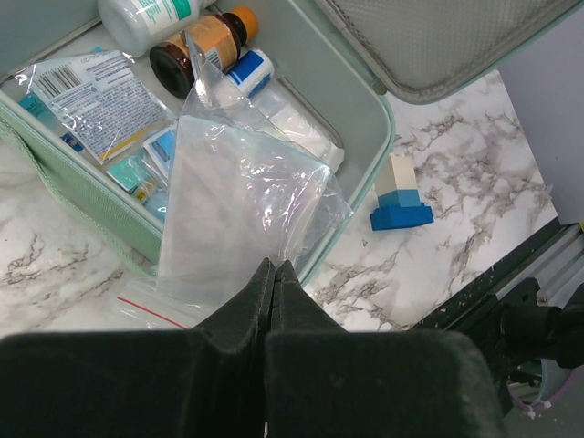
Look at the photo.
Compute the depth difference, pixel [562, 30] minus pixel [231, 28]. In inches, please. -> 9.8 in.
Check whether pixel [328, 16] lies at a greater depth than pixel [194, 202]. True or false? -> True.
What distance separates pixel [50, 47] from the camera in inches? -> 10.5 in.
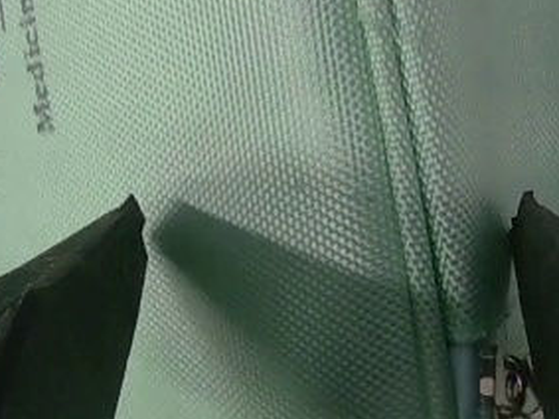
What distance separates pixel [520, 297] from the camera in inches? -> 5.5 in.
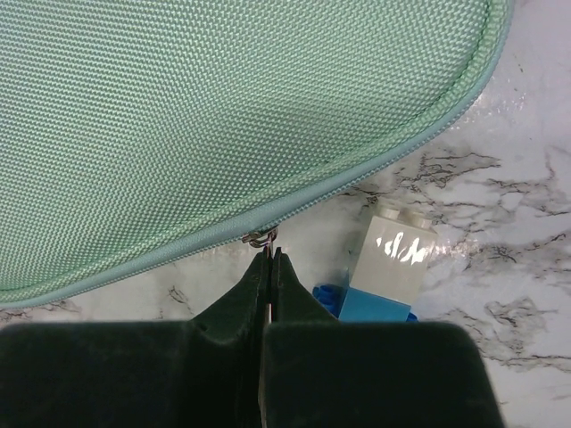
What distance separates pixel [548, 342] from the camera in inches? -> 7.7 in.
